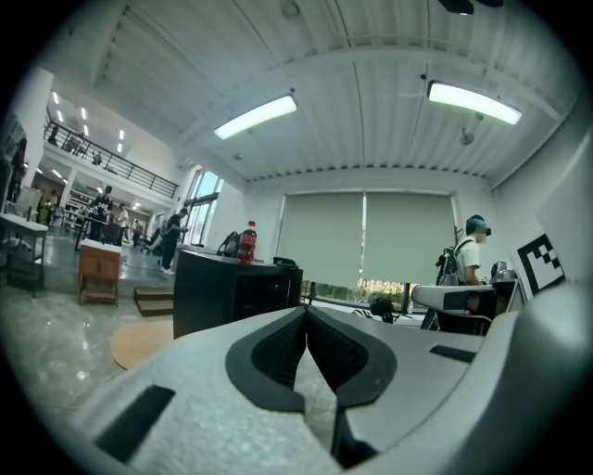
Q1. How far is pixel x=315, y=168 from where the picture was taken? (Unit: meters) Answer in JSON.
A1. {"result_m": 2.66}

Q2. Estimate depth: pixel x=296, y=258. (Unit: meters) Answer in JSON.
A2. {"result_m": 2.78}

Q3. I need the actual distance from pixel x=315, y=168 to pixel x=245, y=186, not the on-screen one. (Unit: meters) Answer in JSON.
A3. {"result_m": 1.92}

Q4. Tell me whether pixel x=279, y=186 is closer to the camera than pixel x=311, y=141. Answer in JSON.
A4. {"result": false}

